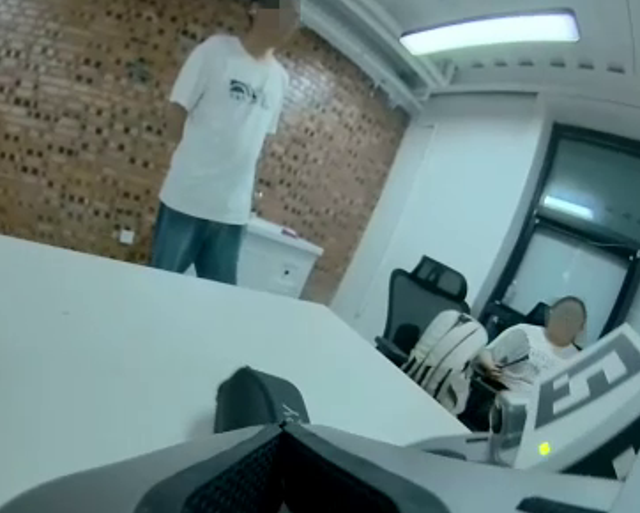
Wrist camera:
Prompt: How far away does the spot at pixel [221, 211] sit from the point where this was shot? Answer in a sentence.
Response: That's 1.00 meters.

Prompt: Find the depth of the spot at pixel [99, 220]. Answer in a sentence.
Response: That's 1.48 meters.

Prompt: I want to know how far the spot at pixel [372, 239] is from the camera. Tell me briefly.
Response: Maybe 2.76 meters.

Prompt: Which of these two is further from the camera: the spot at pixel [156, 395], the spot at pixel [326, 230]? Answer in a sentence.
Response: The spot at pixel [326, 230] lies farther out.

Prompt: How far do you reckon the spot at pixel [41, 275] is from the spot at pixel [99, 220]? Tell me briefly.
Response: 1.72 meters or so.

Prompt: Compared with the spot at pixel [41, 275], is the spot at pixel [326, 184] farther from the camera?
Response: Yes

